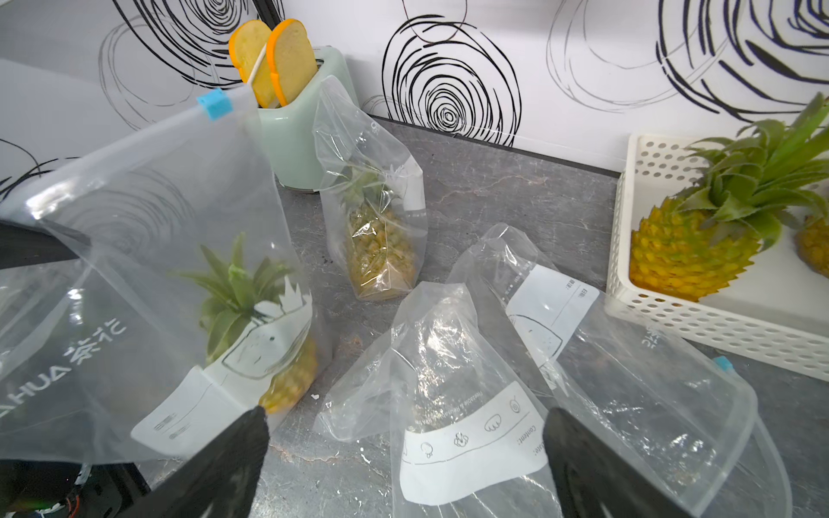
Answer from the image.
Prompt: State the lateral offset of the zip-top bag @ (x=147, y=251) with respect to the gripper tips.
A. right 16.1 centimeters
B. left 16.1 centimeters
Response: B

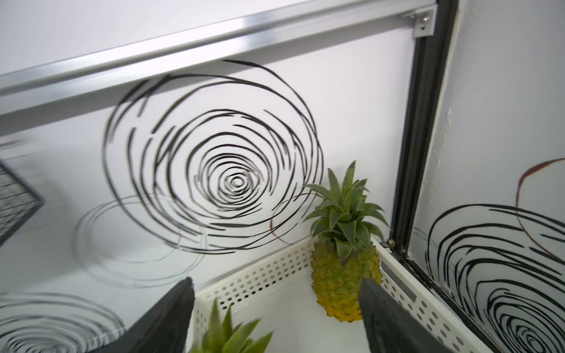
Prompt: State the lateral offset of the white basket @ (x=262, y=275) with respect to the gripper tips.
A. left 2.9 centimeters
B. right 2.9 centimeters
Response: A

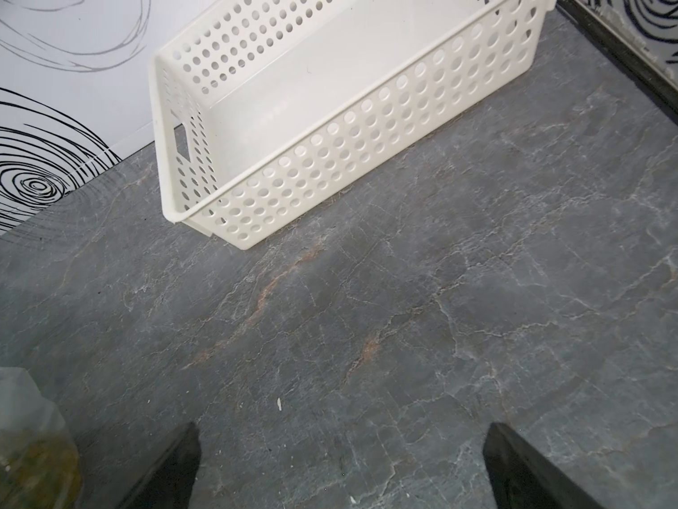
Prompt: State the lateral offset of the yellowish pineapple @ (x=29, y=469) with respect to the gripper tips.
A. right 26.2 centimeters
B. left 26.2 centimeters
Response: B

